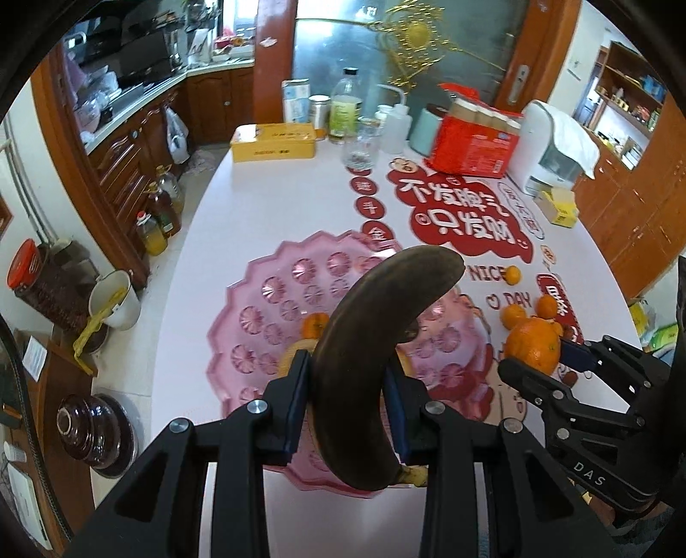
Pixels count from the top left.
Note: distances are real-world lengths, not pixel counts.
From the spot at pixel (311, 168) to the spot at pixel (267, 505) it is 56 cm.
From where the picture was taken, the spot at pixel (118, 256) is about 87 cm away.
From the look of it, the spot at pixel (215, 295) is 32 cm from the camera.
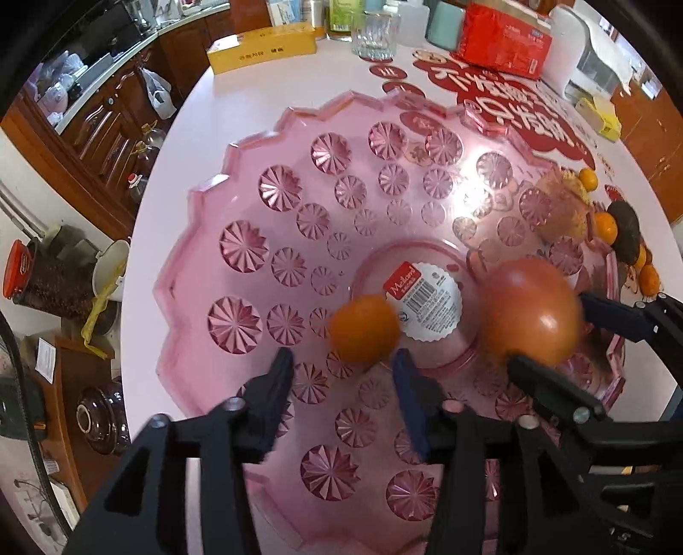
From the spot at pixel (492, 212) to the spot at pixel (411, 147) it is 8 cm.
From where the picture was taken, the spot at pixel (492, 212) is about 17 cm away.
From the look of it, the spot at pixel (460, 191) is 17 cm from the camera.
